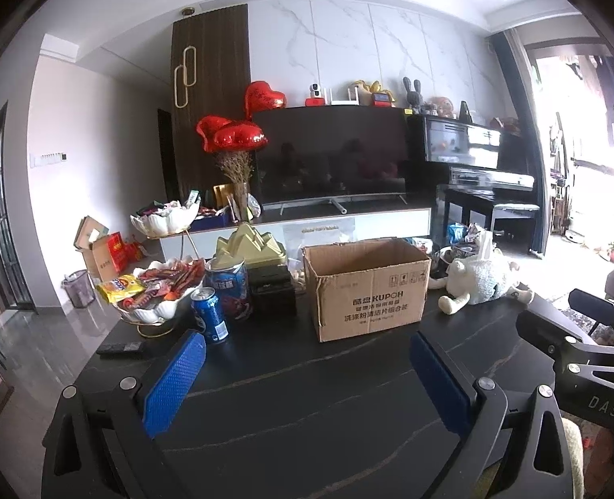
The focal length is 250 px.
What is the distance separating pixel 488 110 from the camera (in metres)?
1.725

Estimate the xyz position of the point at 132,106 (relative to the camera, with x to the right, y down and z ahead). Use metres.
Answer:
(-2.315, -1.952, 2.255)

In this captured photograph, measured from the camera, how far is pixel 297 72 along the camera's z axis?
62.13 inches

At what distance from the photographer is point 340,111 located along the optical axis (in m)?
1.596

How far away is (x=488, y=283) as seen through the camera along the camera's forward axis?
1.584 ft

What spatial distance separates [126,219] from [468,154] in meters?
3.630

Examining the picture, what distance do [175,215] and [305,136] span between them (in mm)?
1379

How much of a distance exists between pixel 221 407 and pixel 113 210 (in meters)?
2.781

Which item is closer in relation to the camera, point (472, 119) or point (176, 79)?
point (176, 79)

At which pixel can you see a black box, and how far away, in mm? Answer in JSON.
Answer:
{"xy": [272, 292], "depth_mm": 558}

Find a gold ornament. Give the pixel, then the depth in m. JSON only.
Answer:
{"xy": [250, 246], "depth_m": 0.638}

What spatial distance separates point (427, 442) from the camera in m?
0.232

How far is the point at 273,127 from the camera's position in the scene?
1.605m

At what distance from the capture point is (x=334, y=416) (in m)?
0.306

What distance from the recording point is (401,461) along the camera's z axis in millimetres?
214

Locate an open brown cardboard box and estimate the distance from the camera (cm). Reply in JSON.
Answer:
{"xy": [368, 288], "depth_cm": 43.5}

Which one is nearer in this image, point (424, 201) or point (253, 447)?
point (253, 447)

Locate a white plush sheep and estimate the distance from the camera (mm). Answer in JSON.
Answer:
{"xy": [480, 280], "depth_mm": 484}

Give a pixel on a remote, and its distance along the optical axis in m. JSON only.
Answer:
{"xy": [122, 347], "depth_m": 0.434}

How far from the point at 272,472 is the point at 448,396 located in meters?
0.297

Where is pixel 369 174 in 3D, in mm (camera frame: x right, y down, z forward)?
(480, -583, 1806)

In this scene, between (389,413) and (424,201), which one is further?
(424,201)

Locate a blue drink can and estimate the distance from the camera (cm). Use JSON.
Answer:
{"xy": [209, 316], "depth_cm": 45.2}
